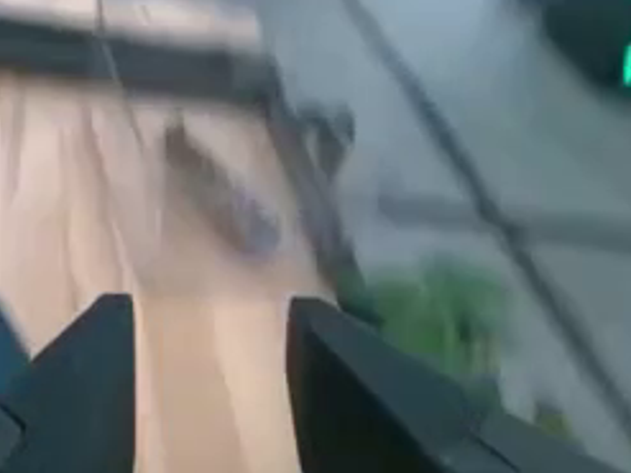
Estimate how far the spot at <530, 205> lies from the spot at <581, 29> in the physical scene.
approx 1331 millimeters
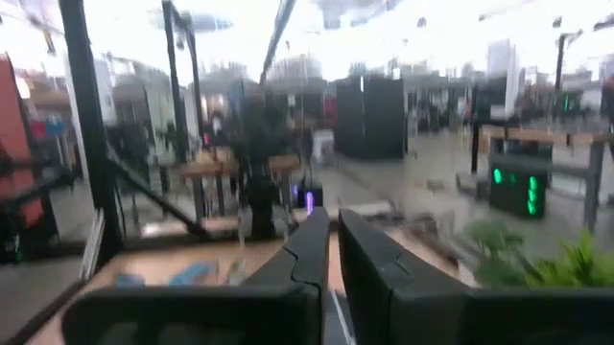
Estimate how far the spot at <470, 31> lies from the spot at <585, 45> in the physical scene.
approx 1677 millimeters
